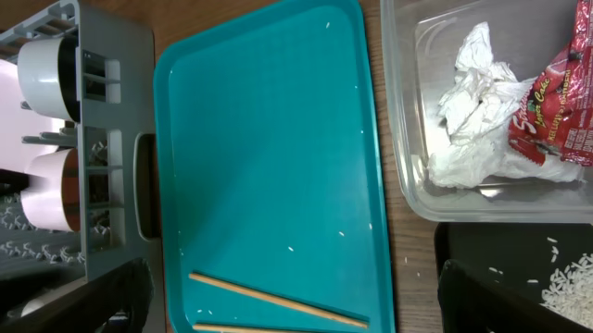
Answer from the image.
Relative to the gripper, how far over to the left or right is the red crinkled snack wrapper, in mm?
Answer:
170 right
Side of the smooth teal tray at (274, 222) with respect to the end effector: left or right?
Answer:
left
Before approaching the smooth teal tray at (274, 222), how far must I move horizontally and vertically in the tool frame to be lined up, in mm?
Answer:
24 left, 136 down
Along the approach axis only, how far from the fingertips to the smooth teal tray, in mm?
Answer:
221
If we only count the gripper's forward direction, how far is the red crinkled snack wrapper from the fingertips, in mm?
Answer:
120
